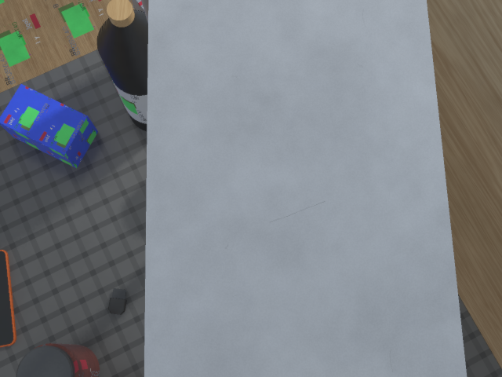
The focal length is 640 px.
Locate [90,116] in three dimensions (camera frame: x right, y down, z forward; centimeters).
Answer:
(-26.2, -11.7, 104.3)

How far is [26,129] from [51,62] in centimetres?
113.4

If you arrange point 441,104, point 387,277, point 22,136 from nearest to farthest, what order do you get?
1. point 387,277
2. point 22,136
3. point 441,104

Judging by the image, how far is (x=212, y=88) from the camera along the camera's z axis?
0.370m

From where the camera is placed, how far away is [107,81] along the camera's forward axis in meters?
1.059

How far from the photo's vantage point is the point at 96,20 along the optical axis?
2.049m

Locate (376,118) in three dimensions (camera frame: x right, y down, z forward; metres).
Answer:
(0.072, -0.040, 0.367)

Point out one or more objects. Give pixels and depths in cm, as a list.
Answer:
- box [49,126]: 96.2 cm

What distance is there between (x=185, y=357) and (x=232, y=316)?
0.032m

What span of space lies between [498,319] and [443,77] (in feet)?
1.830

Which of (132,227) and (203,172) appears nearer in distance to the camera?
(203,172)

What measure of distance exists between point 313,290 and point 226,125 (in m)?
0.105

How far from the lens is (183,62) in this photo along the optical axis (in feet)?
1.227

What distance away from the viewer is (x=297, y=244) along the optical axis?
0.348 meters

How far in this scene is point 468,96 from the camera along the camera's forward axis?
1028mm

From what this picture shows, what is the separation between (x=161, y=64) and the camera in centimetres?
37.4

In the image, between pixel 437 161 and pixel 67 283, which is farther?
pixel 67 283

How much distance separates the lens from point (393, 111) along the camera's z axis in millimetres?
368
